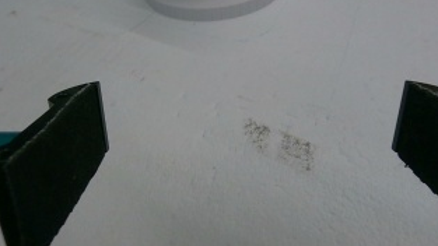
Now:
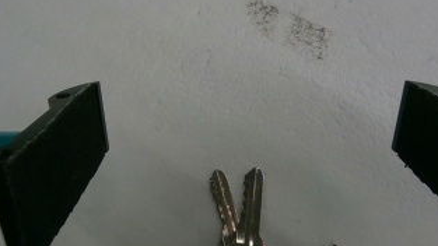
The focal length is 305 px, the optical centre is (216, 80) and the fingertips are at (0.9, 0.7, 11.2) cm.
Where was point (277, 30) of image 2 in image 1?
[270, 146]
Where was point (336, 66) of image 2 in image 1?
[323, 175]
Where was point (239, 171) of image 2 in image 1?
out of view
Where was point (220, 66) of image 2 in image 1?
[224, 181]
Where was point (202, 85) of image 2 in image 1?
[210, 200]
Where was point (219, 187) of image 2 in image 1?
out of view
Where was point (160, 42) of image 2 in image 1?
[172, 162]
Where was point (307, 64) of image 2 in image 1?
[298, 176]
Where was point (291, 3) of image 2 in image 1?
[280, 123]
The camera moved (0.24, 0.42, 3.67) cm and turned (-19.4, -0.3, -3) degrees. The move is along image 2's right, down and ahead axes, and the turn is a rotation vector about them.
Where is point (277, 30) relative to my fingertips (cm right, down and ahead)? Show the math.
Same point in image 1: (270, 146)
Lens distortion: small, but there's too little parallax to triangulate reliably
Depth by eye ~ 16.9 cm
Right of the camera = (x - centre x) * depth / focal length = (277 - 216) * 16.9 / 305 = 3.4 cm
Down from the camera = (y - centre y) * depth / focal length = (30 - 80) * 16.9 / 305 = -2.8 cm
From the fingertips = (right, down, depth) - fingertips = (3.4, -2.8, 16.9) - (0.9, 0.7, 11.2) = (2.5, -3.5, 5.7) cm
Between the fingers? no
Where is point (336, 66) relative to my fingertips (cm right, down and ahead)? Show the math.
Same point in image 1: (323, 175)
Lens distortion: small
With the camera's turn undone = (323, 175) rotated by (19.4, 0.3, 3) degrees = (317, 74)
Disparity in x = 317 - 336 = -19 px
Pixels from centre = 317 - 216 = 101 px
Depth = (focal length * move right - pixels from centre * move ahead) / disparity = (305 * 0.24 - 101 * 3.67) / (-19) = (73.2 - 370.67) / (-19) = -297.47 / (-19) = 15.7 cm
Right of the camera = (x - centre x) * depth / focal length = (336 - 216) * 15.7 / 305 = 6.2 cm
Down from the camera = (y - centre y) * depth / focal length = (66 - 80) * 15.7 / 305 = -0.7 cm
From the fingertips = (right, down, depth) - fingertips = (6.2, -0.7, 15.7) - (0.9, 0.7, 11.2) = (5.3, -1.4, 4.5) cm
Between the fingers? no
